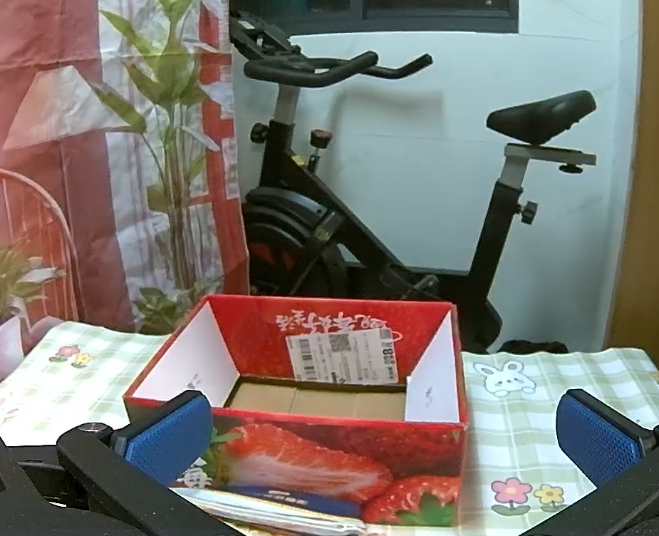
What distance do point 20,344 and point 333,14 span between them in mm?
1344

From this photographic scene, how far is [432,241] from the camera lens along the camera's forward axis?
1540 millimetres

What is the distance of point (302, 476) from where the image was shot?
0.447 meters

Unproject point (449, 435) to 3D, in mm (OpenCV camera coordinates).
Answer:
(95, 135, 405)

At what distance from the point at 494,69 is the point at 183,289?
979mm

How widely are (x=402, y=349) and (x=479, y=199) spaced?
3.040 feet

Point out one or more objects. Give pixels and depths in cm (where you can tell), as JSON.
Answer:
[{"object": "red strawberry-print cardboard box", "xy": [331, 434], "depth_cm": 42.2}, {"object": "exercise bike", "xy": [352, 227], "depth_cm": 133.9}, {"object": "checked tablecloth", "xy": [545, 413]}]

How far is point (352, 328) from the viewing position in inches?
25.01

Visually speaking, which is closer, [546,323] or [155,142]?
[155,142]

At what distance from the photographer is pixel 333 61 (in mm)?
1292

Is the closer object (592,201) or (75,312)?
(75,312)

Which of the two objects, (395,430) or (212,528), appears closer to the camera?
(212,528)

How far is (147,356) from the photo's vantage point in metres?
0.773

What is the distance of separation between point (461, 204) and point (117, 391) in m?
1.094

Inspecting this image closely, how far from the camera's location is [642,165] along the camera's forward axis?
70.3cm

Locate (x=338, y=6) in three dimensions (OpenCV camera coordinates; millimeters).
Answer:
(14, -847, 1579)

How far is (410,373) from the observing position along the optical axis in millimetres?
641

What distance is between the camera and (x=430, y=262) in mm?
1557
